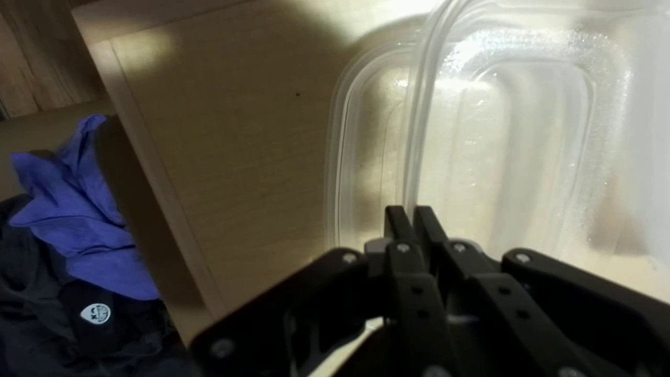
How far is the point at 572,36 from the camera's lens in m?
0.205

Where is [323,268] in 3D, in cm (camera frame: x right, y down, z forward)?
(-0.5, 2.4, 11.4)

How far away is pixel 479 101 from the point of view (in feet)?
0.711

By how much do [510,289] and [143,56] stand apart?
26.8 centimetres

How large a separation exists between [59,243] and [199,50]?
379mm

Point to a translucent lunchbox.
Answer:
[421,114]

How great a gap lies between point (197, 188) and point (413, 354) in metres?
0.259

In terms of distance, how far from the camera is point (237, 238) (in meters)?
0.315

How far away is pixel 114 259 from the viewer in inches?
18.99

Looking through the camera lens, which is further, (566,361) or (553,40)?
(553,40)

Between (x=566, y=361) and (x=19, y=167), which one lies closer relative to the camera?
(x=566, y=361)

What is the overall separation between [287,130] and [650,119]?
0.230 meters

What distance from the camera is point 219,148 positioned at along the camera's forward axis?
0.944 ft

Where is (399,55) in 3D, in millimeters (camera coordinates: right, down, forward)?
(34, -75, 216)

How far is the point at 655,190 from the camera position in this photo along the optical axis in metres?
0.247

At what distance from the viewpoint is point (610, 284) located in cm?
10.8

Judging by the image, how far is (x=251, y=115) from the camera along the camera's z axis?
0.278 m

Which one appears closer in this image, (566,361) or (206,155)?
(566,361)
